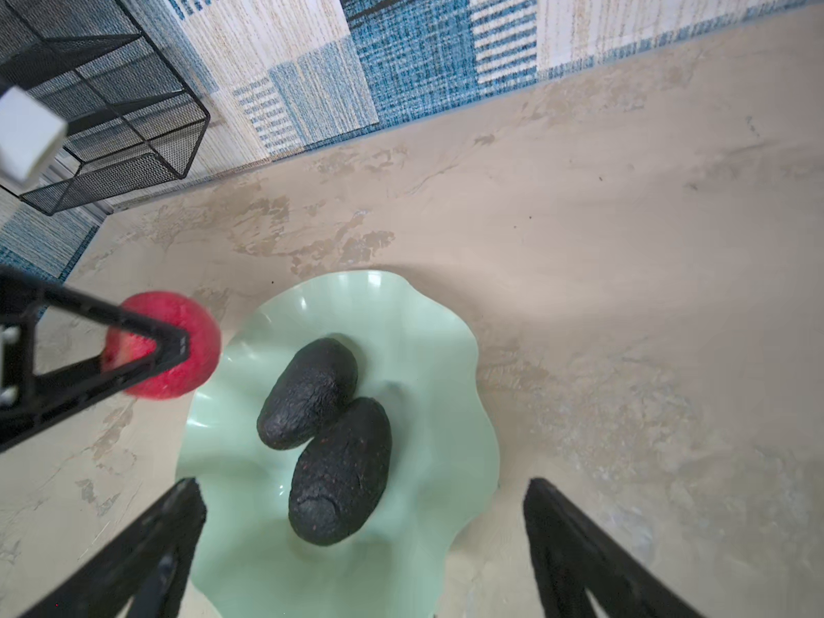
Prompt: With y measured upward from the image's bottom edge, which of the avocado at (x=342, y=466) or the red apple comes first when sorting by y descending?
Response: The red apple.

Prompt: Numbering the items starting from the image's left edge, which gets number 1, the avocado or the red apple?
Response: The red apple.

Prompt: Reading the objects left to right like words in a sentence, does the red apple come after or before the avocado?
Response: Before.

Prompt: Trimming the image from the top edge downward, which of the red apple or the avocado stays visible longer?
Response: The avocado.

